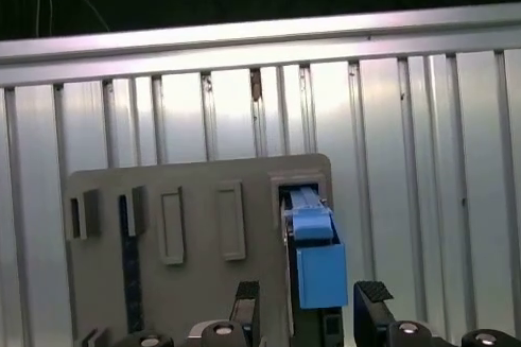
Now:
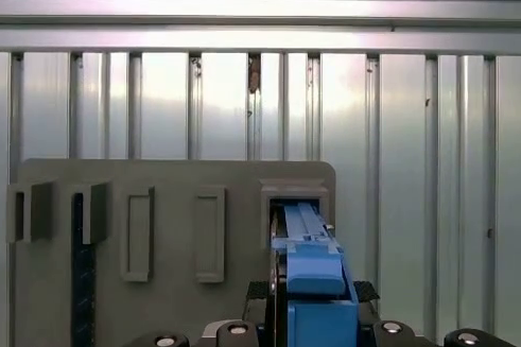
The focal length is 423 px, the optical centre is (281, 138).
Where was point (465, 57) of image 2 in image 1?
[430, 57]
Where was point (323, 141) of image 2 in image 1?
[317, 136]
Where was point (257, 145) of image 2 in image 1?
[263, 144]
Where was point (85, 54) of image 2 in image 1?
[114, 81]
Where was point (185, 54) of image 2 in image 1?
[197, 74]
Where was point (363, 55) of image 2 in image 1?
[345, 62]
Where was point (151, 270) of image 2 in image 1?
[185, 253]
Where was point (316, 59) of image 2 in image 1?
[307, 68]
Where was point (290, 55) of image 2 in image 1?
[284, 67]
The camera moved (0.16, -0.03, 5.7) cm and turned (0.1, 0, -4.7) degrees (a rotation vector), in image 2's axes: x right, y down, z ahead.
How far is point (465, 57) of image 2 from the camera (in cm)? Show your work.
Match in image 1: (430, 57)
Lens distortion: small
Without the rotation = (430, 57) rotated by (-0.1, 0, 4.7) degrees = (436, 70)
Disparity in x = 436 − 465 = -29 px
Pixels from centre = 436 − 281 = 155 px
Depth = (focal length × move right − pixels from centre × move ahead) ÷ disparity = (423 × 0.16 − 155 × 5.7) ÷ (-29) = (67.68 − 883.5) ÷ (-29) = -815.82 ÷ (-29) = 28.1 cm
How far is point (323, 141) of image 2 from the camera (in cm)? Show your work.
Match in image 1: (317, 136)
Lens distortion: small
Without the rotation = (317, 136) rotated by (-0.1, 0, 4.7) degrees = (317, 140)
Disparity in x = 317 − 323 = -6 px, too small to triangulate
Depth ≈ 28.2 cm
